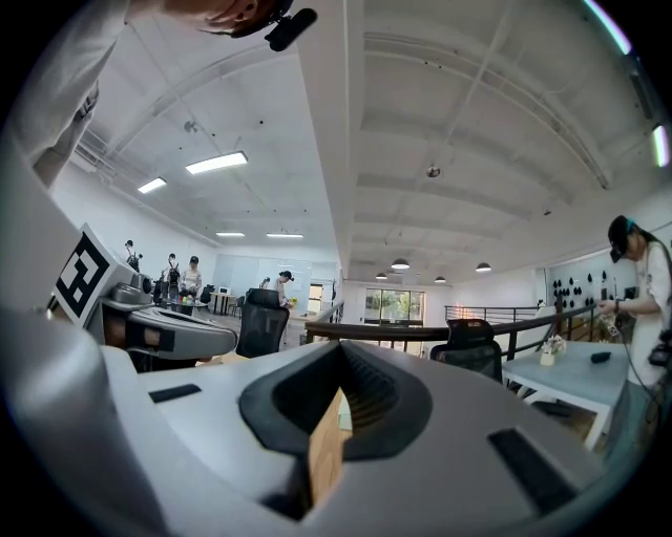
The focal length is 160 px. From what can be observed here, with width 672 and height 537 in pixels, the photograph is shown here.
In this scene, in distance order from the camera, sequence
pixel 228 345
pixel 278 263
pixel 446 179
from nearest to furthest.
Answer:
1. pixel 228 345
2. pixel 446 179
3. pixel 278 263

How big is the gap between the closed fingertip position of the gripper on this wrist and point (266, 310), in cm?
162.7

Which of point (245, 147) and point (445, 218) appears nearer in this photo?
point (245, 147)

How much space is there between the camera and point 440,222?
433.4 cm

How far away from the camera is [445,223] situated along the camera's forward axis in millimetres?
4307

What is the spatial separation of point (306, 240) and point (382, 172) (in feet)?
12.454

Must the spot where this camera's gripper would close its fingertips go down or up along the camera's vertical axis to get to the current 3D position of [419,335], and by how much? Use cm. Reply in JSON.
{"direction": "down", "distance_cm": 36.7}

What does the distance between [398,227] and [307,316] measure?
377.4cm

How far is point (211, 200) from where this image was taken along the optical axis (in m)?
4.006

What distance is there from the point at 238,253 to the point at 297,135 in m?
5.096

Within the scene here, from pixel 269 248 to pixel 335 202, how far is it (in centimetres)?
493.3

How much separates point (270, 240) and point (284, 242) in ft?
1.886

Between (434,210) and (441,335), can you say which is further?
(434,210)

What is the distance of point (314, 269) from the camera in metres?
5.665

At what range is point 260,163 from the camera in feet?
9.097

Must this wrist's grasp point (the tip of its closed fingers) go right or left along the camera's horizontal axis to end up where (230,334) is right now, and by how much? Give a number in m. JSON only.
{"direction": "left", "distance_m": 0.100}

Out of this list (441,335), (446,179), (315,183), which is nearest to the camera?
(441,335)

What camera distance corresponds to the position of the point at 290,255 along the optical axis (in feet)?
18.789

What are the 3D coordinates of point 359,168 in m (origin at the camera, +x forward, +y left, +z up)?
(2.863, -0.360, 1.934)

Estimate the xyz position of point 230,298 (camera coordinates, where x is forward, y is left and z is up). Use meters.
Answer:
(5.053, 4.109, -1.254)

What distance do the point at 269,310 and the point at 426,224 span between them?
4.732 metres

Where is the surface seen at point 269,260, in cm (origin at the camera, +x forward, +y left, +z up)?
(560.4, 271.7, 14.8)

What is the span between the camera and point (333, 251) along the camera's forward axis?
5.800 metres

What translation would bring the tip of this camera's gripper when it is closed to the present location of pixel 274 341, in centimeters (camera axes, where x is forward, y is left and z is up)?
(128.0, 65.1, -70.2)

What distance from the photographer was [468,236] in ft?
14.750

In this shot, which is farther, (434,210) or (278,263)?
(278,263)

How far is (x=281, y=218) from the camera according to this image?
514.9 cm
